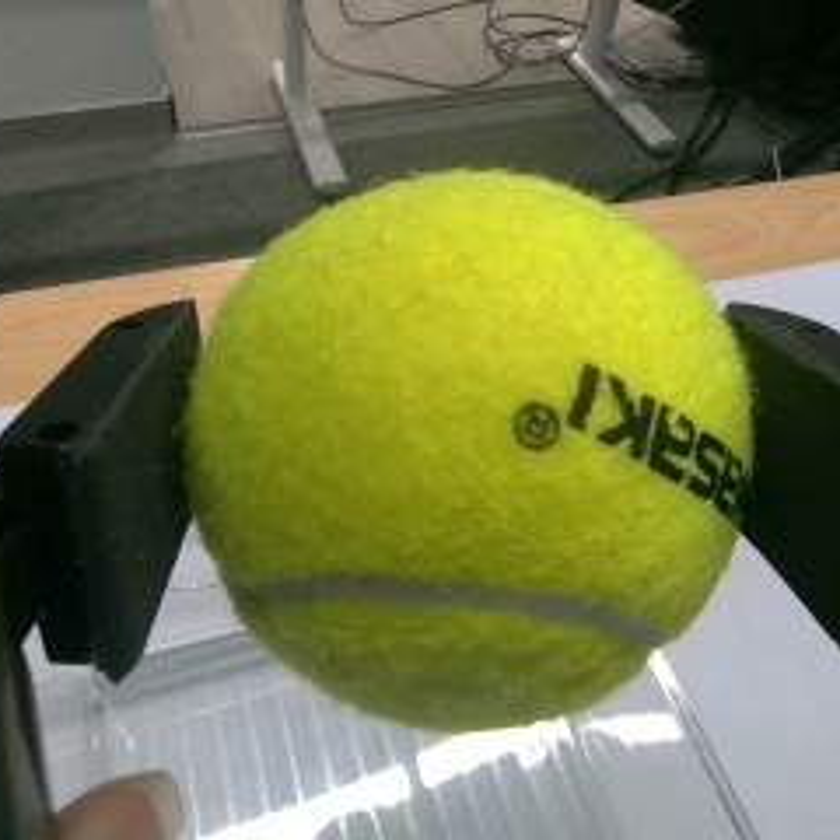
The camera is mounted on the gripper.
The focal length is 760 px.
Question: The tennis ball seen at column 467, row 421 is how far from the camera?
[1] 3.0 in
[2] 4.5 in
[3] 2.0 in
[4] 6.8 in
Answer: [1]

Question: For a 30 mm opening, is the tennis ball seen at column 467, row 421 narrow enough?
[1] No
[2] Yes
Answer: [1]

